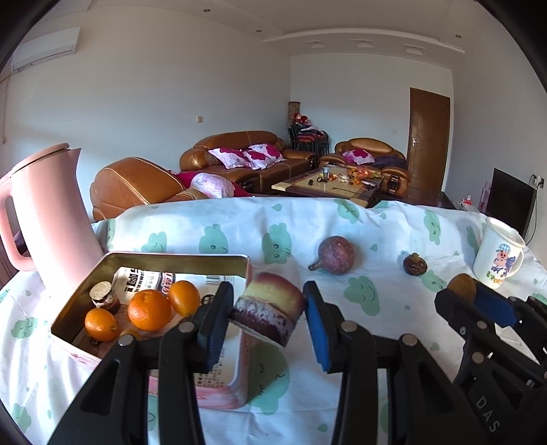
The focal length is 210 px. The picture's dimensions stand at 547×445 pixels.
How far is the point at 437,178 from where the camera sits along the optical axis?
309.3 cm

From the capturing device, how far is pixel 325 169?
1.852 m

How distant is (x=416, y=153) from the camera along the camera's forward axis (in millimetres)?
3159

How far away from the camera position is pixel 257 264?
0.275m

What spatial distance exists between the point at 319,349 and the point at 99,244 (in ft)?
1.355

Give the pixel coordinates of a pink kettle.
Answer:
(47, 219)

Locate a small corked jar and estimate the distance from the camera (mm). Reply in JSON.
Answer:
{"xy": [101, 297], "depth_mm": 171}

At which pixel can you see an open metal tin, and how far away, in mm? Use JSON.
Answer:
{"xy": [178, 262], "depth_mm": 233}

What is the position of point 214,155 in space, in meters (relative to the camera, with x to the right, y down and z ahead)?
(-0.637, -0.935, 2.306)

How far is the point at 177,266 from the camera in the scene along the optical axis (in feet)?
0.782

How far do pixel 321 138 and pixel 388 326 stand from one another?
4.175 meters

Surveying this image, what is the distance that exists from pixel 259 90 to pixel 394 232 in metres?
3.881

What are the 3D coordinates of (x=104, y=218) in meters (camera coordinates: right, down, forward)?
(-1.339, -0.125, 1.329)

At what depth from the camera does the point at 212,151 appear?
7.626 feet

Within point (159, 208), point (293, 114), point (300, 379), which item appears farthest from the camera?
point (293, 114)

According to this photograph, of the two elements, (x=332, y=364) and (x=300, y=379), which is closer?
(x=332, y=364)

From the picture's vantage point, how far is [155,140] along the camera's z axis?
6.604ft

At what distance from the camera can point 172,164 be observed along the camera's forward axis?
2320 millimetres

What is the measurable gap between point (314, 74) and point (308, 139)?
1655mm

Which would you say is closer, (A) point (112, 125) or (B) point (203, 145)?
(A) point (112, 125)
